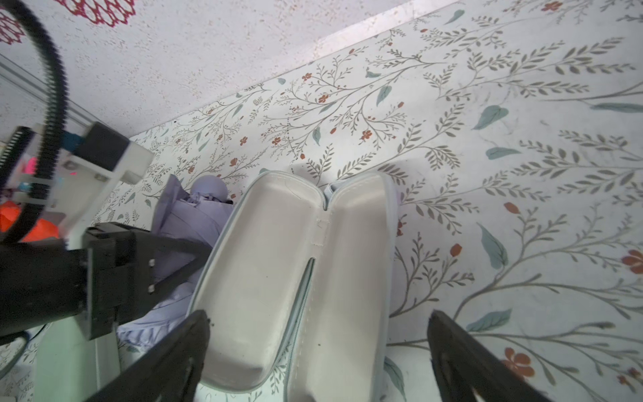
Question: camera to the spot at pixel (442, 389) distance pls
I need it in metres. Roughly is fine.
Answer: The camera is 0.09 m from the spot at pixel (442, 389).

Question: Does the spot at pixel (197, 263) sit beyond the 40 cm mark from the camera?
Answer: no

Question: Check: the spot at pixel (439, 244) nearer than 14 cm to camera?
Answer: no

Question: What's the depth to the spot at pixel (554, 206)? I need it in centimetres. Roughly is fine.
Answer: Close to 16 cm.

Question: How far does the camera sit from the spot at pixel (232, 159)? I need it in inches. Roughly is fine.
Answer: That's 14 in.

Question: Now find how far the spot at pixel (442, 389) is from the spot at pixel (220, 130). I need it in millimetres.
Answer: Around 453 mm, point to point.

